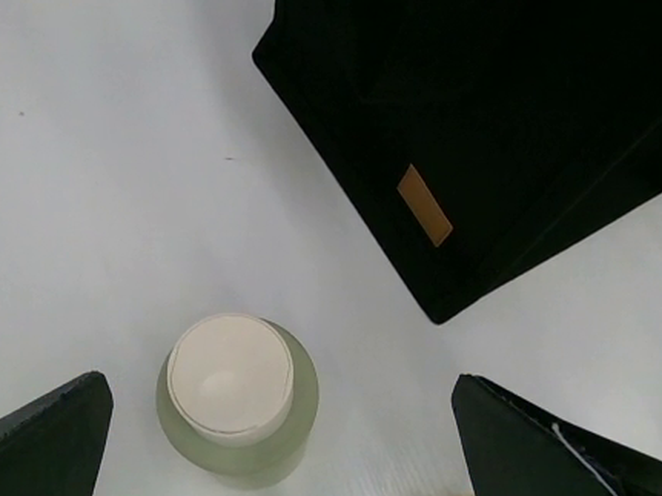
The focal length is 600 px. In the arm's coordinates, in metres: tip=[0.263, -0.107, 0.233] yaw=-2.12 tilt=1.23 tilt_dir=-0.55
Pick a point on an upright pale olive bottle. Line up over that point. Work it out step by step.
Upright pale olive bottle: pixel (237, 396)
Spot straight below the gripper: (284, 451)
Gap right in the picture ≈ -0.017 m
Gap up in the picture ≈ 0.015 m
Picture right, in the arm's axes = (cos(yaw), sin(yaw)) = (cos(-2.12), sin(-2.12)) = (-0.522, -0.853)
Picture up, in the arm's axes = (-sin(yaw), cos(yaw)) = (0.853, -0.522)
Move = gap right · picture right + gap up · picture up = -0.017 · (-0.522, -0.853) + 0.015 · (0.853, -0.522) = (0.022, 0.007) m
New position = tip + move = (0.263, -0.107) + (0.022, 0.007) = (0.285, -0.100) m
Distance to move = √(0.022² + 0.007²) = 0.023 m
Lined up before moving (within 0.02 m)? 0.023 ≥ 0.02, so no
